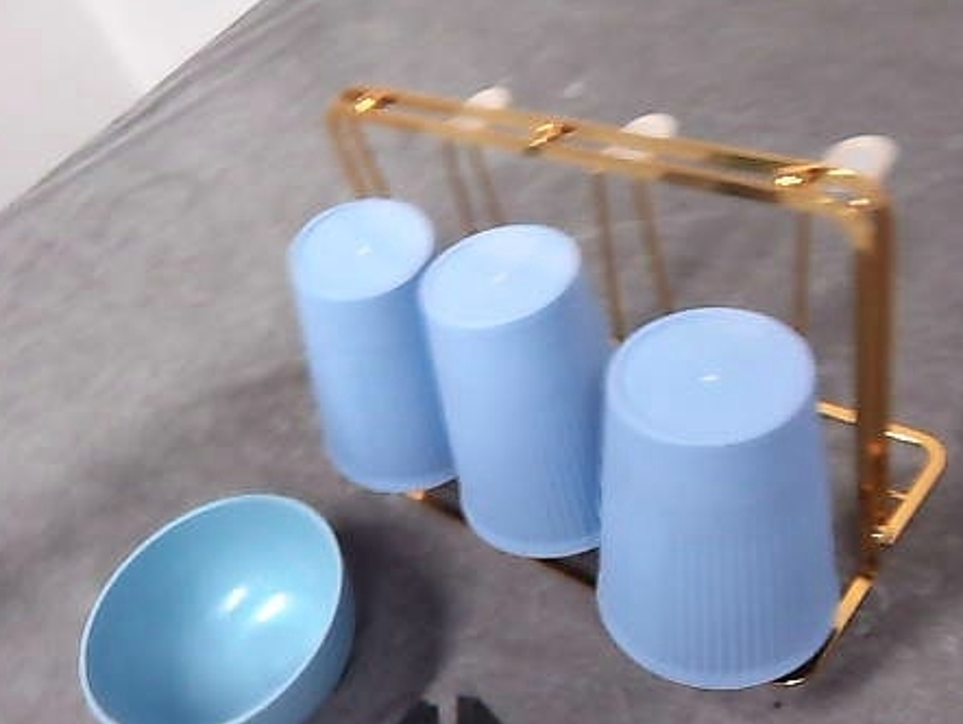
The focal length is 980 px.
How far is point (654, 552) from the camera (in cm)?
29.3
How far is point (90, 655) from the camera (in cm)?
41.5
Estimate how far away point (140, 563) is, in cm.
44.2
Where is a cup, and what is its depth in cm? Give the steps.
Location: (717, 563)
Edge pixels: (717, 308), (717, 688)
Apparent size = 688 - 308 = 380 px
True size ~ 12.1 cm
Depth = focal length * true size / apparent size = 980 * 12.1 / 380 = 31.2 cm
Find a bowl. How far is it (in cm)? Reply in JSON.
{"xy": [218, 629], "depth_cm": 45.4}
